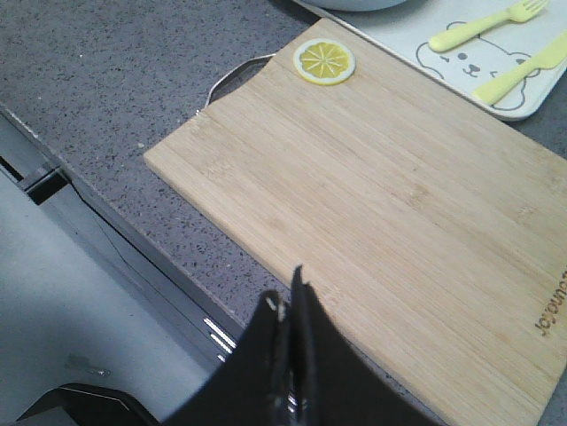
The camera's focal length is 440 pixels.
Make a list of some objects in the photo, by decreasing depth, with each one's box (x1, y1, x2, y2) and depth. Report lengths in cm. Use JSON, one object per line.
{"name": "yellow fork", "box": [429, 0, 549, 52], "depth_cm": 47.6}
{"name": "white tray", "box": [294, 0, 567, 121], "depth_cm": 46.6}
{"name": "yellow knife", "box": [472, 30, 567, 105], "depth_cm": 45.6}
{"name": "lemon slice", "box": [293, 38, 355, 85], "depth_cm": 41.1}
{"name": "wooden cutting board", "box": [145, 20, 567, 426], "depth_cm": 33.1}

